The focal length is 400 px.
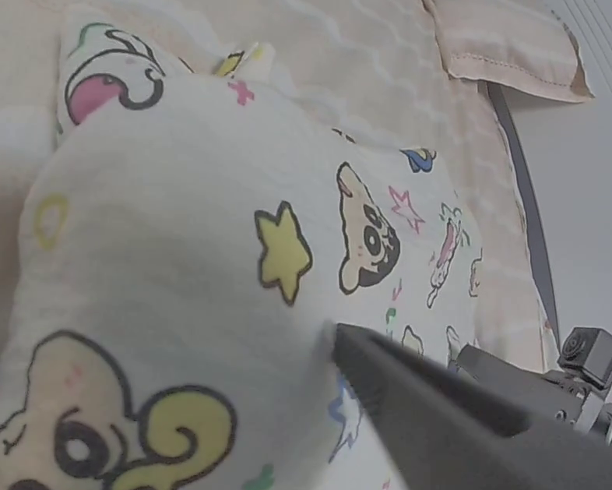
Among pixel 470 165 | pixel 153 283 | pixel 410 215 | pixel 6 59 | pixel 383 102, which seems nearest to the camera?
pixel 153 283

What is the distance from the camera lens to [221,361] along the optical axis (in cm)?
7.1

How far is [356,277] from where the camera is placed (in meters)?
0.123

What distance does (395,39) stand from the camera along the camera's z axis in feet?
1.252

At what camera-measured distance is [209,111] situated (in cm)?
7.8

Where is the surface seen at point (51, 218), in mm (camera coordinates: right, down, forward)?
(-44, -3, 62)

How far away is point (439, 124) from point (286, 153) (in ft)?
1.223

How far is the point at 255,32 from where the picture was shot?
18.9 cm

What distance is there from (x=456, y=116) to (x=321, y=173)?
1.502 feet

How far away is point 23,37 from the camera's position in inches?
3.56

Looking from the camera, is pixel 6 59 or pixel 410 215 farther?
pixel 410 215

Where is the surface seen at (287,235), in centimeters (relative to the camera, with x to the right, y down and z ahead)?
(-0.4, -0.2, 9.1)

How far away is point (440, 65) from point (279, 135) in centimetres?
50.6

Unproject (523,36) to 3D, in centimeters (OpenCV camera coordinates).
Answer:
(39.9, -32.2, 63.6)

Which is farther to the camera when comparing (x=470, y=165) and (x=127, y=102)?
(x=470, y=165)

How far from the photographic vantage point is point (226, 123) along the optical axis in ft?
0.265

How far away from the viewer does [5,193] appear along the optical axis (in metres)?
0.085

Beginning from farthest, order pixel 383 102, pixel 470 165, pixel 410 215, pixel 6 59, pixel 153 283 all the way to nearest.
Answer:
pixel 470 165, pixel 383 102, pixel 410 215, pixel 6 59, pixel 153 283

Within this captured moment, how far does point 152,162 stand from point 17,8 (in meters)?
0.086

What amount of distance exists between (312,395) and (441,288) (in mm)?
141

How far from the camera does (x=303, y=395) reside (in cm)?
8.8

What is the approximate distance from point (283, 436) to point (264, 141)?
0.062m

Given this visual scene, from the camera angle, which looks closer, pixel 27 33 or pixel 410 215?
pixel 27 33
